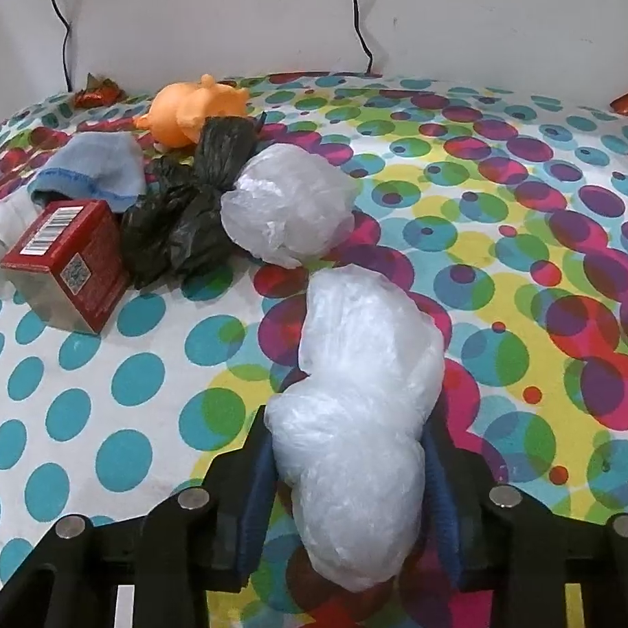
<question>If someone accidentally deleted half the image and the red carton at (64,263) vanished, which half went, left or right?</question>
<answer>left</answer>
<question>Would pulling the red carton at (64,263) to the left bring it closer to the centre of the photo?</question>
<answer>no</answer>
